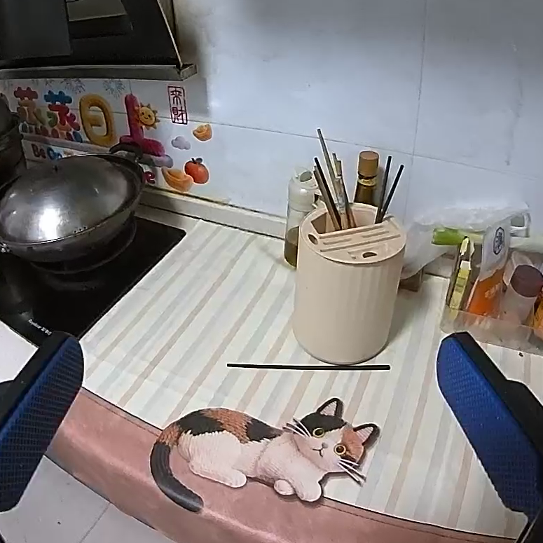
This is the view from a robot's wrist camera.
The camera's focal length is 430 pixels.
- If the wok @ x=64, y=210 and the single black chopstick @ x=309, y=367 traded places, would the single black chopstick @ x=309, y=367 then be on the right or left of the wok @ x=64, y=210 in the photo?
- Left
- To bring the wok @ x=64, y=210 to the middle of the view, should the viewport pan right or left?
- Left
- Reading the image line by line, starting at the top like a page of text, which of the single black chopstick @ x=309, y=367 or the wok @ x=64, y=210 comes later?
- The single black chopstick
